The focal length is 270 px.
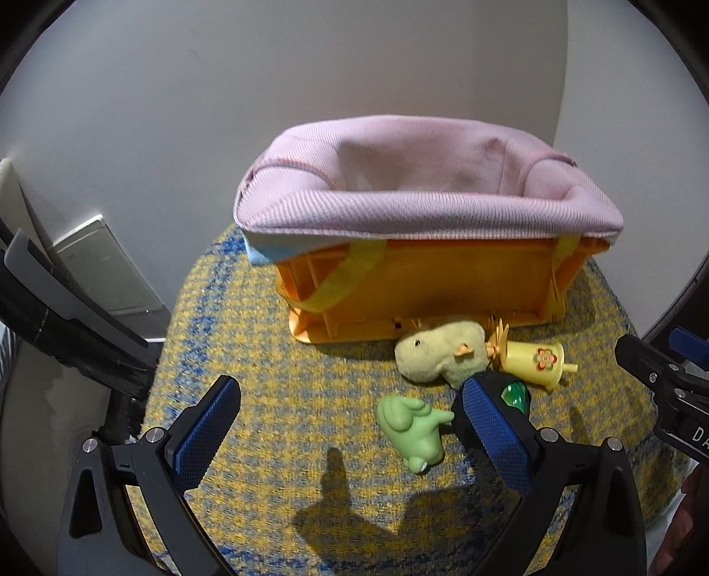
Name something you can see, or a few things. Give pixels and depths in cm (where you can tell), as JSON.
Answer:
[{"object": "white panel", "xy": [107, 266]}, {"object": "pale green plush", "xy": [439, 352], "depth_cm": 18.8}, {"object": "yellow toy cup", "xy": [536, 359], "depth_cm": 18.1}, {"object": "pink cloth liner", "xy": [426, 213], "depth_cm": 12.7}, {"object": "orange crate", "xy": [426, 288], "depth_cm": 20.6}, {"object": "green rubber animal", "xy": [412, 426], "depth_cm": 15.8}]

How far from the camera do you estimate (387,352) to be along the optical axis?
0.770 ft

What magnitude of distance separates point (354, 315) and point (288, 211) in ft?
0.40

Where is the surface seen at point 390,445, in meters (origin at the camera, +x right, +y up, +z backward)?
(0.032, -0.111, -0.185)

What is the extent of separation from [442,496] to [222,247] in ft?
1.24

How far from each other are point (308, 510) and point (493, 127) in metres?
0.40

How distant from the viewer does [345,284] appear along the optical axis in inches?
6.90

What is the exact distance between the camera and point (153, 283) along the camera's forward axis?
0.57 metres

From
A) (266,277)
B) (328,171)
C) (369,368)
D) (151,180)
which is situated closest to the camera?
(328,171)

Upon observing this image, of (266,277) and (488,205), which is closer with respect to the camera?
(488,205)

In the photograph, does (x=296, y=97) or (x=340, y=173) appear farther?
(x=296, y=97)

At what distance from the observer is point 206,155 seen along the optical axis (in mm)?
356

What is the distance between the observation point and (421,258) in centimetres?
17.7

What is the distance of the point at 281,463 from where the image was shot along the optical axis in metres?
0.18

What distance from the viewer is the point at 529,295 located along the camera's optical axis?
20.8 centimetres

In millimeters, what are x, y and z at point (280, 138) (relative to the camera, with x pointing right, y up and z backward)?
(-63, 151, -215)

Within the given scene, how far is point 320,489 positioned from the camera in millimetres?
167

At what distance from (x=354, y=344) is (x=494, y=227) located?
15.6 centimetres
